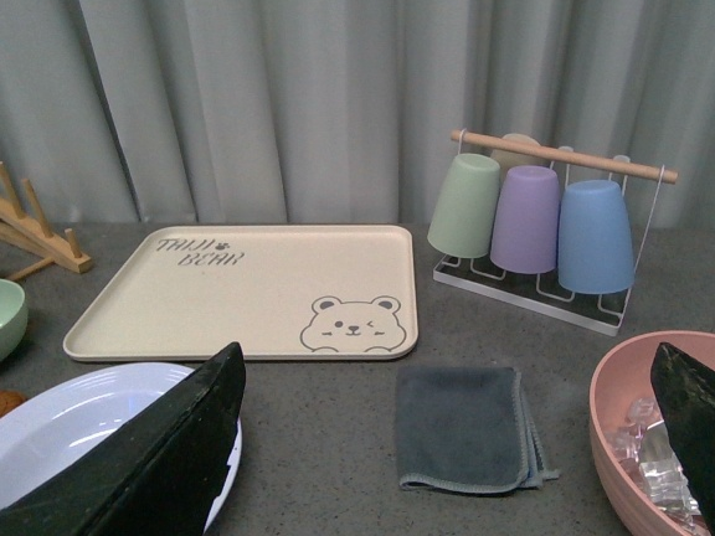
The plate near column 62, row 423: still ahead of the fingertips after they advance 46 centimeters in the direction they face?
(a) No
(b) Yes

a

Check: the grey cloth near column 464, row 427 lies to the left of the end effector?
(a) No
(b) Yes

a

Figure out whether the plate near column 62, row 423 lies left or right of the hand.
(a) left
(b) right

a

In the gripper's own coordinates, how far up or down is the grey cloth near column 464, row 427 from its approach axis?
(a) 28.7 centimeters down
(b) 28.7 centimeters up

a

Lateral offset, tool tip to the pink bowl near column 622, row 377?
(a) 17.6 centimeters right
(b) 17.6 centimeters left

a

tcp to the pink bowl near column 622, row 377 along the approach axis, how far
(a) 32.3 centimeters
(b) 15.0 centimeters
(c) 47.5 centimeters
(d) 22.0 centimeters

d

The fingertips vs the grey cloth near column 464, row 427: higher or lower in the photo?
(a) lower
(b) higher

b

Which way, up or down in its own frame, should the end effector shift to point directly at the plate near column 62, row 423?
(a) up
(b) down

b

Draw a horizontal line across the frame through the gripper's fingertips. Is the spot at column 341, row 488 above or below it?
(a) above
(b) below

b

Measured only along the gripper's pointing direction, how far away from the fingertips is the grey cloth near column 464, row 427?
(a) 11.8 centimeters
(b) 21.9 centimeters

b

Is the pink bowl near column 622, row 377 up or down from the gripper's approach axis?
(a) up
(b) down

b

